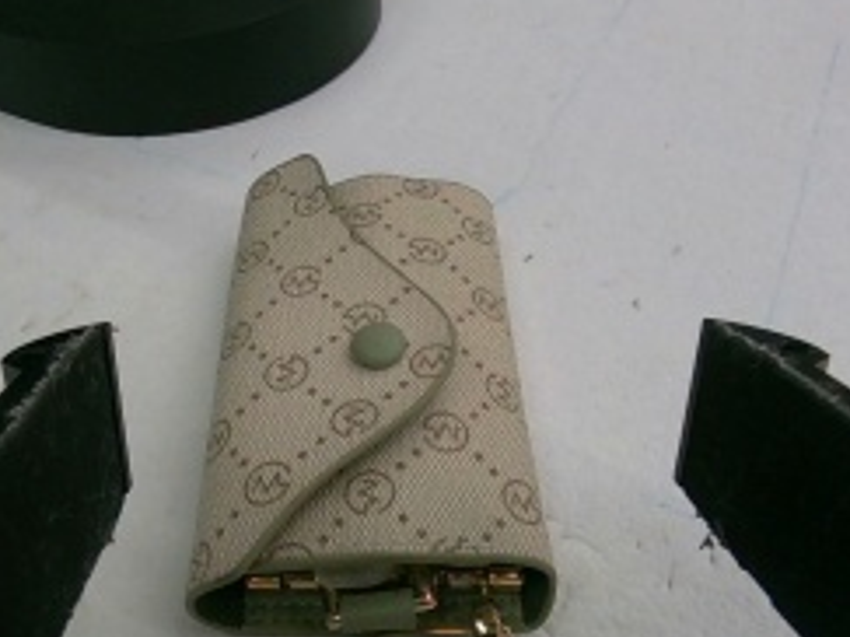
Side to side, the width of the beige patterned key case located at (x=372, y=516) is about 2 in.
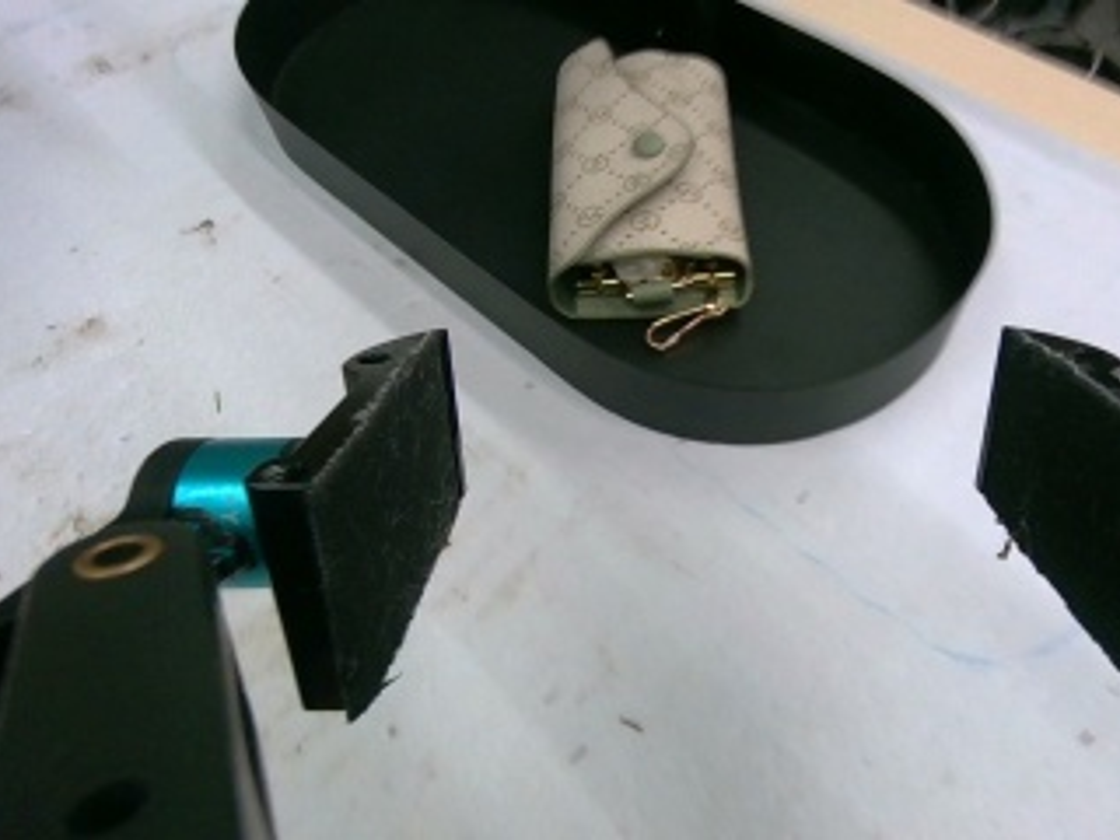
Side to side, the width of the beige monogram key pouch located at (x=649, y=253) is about 2 in.
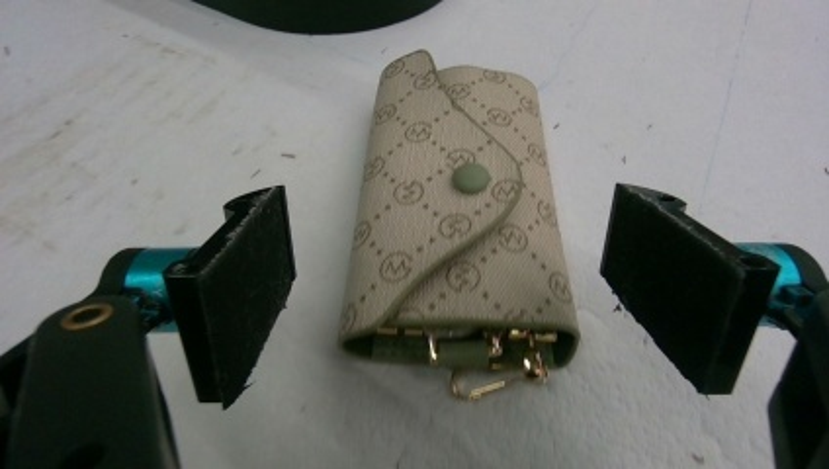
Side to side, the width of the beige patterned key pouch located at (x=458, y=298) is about 2 in.
